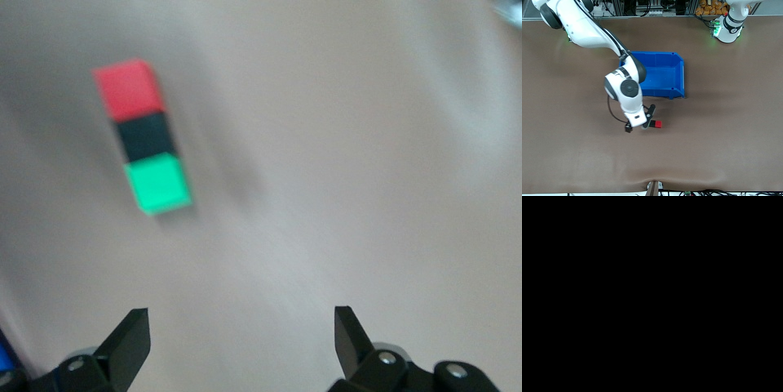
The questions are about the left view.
Query: How far do the fingertips need to slide left or right to match up with the black cube seen at [147, 135]? Round it.
Result: 0.07 m to the left
Query: Estimate the vertical offset, in the gripper's own frame, from the end-effector axis to the black cube seen at [147, 135]. Round it.
Result: 0.10 m up
Query: Is the target, the green cube seen at [159, 184], left or right of where the fingers are?
Result: left
Query: Should you shift left or right to be lined up with the red cube seen at [126, 88]?
Result: left
Query: Given the gripper's current pointing direction, how far ahead of the fingertips is the red cube seen at [126, 88]? Round it.
Result: about 0.07 m
